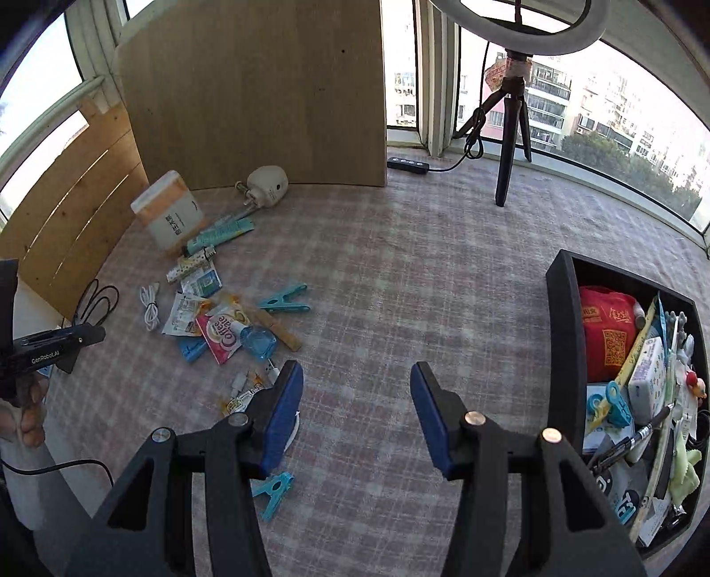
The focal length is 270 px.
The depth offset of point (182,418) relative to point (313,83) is -5.3 centimeters.
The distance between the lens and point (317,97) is 28.9 centimeters.
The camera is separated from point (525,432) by 18.5 centimeters.
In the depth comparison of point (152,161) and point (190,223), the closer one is point (190,223).
